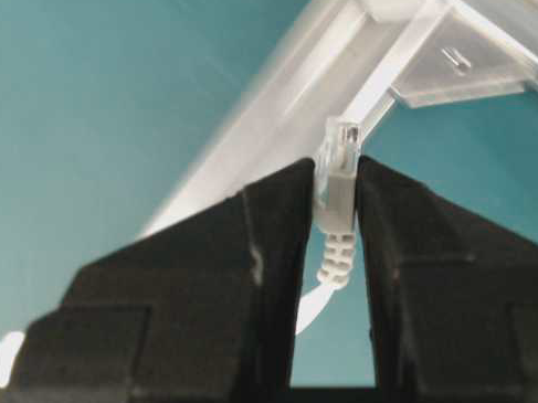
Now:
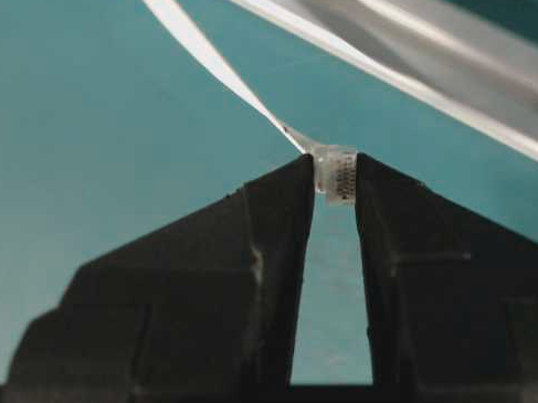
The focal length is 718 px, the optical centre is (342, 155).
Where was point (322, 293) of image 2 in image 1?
out of view
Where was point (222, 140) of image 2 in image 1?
out of view
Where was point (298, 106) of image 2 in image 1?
out of view
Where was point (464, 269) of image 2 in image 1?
on the gripper
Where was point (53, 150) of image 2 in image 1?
out of view
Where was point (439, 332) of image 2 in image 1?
on the gripper
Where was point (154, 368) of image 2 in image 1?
on the gripper
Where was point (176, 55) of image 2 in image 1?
out of view
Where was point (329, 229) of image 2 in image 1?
out of view
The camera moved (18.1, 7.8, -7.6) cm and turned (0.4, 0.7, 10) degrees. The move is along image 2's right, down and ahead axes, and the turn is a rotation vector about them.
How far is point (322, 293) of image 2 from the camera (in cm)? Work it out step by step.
In image 1: out of view, so can't triangulate
Depth ≈ 26.8 cm
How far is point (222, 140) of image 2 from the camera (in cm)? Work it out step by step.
In image 1: out of view, so can't triangulate
Depth ≈ 28.0 cm
